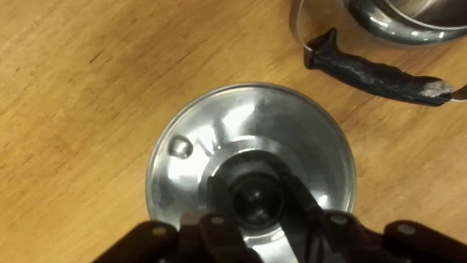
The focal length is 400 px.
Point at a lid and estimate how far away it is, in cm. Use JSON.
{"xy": [253, 117], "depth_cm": 17.5}
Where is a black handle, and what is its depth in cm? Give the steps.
Location: (380, 79)
Edges: (307, 42), (449, 101)
Span in pixels = √((449 - 307)² + (101 - 42)²) = 154 px
True span ≈ 7.8 cm
Distance from the camera = focal length × true span / span in pixels = 400 × 7.8 / 154 = 20.3 cm
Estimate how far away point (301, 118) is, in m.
0.175
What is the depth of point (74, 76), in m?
0.244
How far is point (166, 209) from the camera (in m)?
0.186
